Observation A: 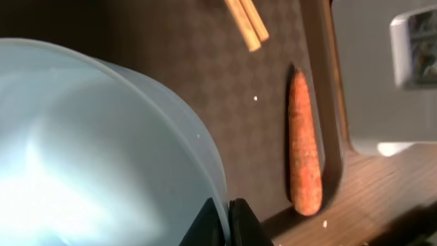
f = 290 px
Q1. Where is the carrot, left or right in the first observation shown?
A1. Right

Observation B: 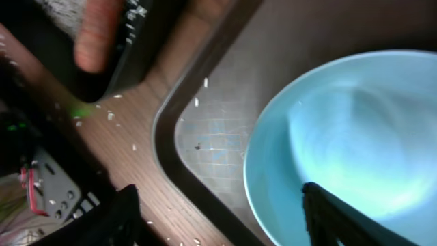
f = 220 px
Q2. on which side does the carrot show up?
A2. Left

